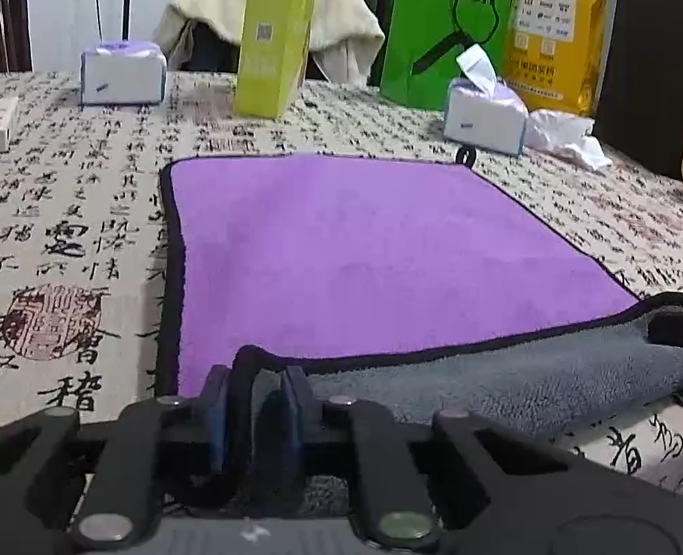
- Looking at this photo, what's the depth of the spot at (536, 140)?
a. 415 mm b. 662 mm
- b
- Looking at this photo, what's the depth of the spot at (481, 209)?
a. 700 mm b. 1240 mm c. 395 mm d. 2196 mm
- c
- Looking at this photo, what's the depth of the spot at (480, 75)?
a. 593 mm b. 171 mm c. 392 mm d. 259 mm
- a
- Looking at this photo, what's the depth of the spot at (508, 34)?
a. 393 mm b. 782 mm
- b
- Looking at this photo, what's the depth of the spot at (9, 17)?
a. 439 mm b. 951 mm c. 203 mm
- b
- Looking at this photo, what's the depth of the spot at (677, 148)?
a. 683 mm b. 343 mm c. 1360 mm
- a
